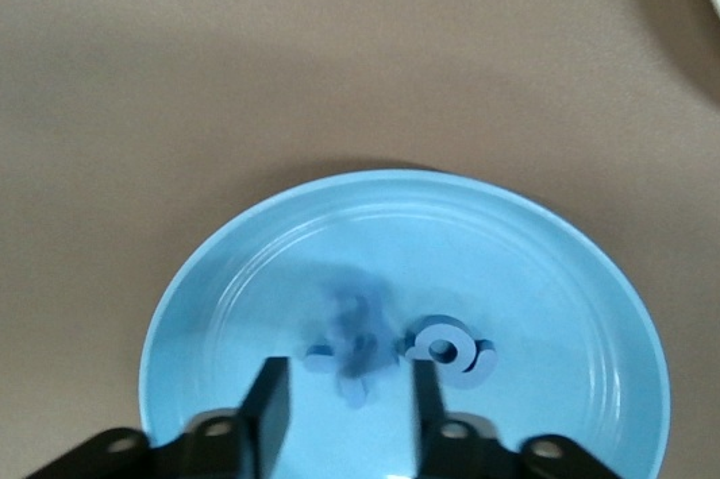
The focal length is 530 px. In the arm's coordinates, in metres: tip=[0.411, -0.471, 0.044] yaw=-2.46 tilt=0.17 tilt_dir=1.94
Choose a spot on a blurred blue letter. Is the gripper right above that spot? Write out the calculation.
Blurred blue letter: at (351, 343)
Spot straight below the gripper: (361, 337)
Offset right in the picture ≈ -0.004 m
Offset up in the picture ≈ -0.002 m
Picture right, in the arm's axes = (cos(yaw), sin(yaw)) = (cos(-2.46), sin(-2.46)) = (-0.777, -0.630)
Picture up, in the arm's axes = (-sin(yaw), cos(yaw)) = (0.630, -0.777)
Move = offset right * picture right + offset up * picture up = -0.004 * (-0.777, -0.630) + (-0.002) * (0.630, -0.777) = (0.002, 0.004) m
New position = tip + move = (0.411, -0.471) + (0.002, 0.004) = (0.413, -0.467) m
Length of the move = sqrt(0.002^2 + 0.004^2) = 0.004 m
Lined up (within 0.02 m)? 0.004 < 0.02, so yes
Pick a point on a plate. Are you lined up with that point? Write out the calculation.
Plate: at (243, 281)
Spot straight below the gripper: (361, 337)
Offset right in the picture ≈ -0.044 m
Offset up in the picture ≈ 0.025 m
Picture right, in the arm's axes = (cos(yaw), sin(yaw)) = (cos(-2.46), sin(-2.46)) = (-0.777, -0.630)
Picture up, in the arm's axes = (-sin(yaw), cos(yaw)) = (0.630, -0.777)
Move = offset right * picture right + offset up * picture up = -0.044 * (-0.777, -0.630) + 0.025 * (0.630, -0.777) = (0.050, 0.008) m
New position = tip + move = (0.411, -0.471) + (0.050, 0.008) = (0.461, -0.463) m
Length of the move = sqrt(0.050^2 + 0.008^2) = 0.051 m
Lined up (within 0.02 m)? 0.051 >= 0.02, so no
